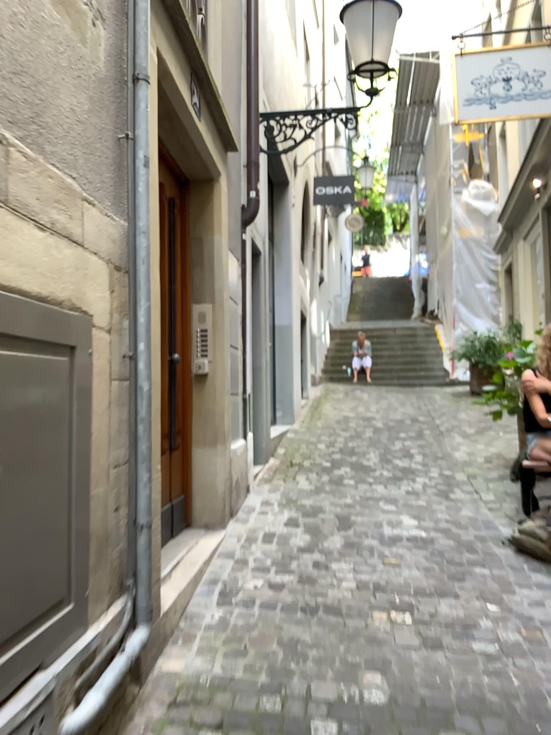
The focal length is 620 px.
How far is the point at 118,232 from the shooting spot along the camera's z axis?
77.9 inches

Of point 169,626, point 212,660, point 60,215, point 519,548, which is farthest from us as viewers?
point 519,548

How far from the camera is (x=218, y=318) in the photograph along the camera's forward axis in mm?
3846

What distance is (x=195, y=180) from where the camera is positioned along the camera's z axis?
11.8ft

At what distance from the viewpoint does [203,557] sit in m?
3.21

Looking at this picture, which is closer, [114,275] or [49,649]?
[49,649]

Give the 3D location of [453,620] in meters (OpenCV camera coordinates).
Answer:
(0.74, 1.07, 2.62)

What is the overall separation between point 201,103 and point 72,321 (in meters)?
2.05

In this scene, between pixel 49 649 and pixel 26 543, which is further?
pixel 49 649

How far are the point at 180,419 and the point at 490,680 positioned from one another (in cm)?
199

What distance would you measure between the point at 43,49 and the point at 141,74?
0.66 metres

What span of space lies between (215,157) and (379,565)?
240 centimetres

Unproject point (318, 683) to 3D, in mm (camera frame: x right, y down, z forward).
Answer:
(145, 1098, 2148)

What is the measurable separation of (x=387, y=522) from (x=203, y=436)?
1.29 metres

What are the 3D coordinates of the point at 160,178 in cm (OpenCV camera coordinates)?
(-56, -91, 301)

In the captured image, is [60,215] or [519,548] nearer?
[60,215]

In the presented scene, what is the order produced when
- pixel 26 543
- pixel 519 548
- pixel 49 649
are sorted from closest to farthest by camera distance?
pixel 26 543, pixel 49 649, pixel 519 548

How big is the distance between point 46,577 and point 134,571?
59 centimetres

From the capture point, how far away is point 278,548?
3.43 meters

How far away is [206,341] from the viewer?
12.2ft

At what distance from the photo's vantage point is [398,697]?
2078 millimetres

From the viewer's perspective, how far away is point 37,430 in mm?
1445

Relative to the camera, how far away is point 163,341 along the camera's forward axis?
3.26 metres
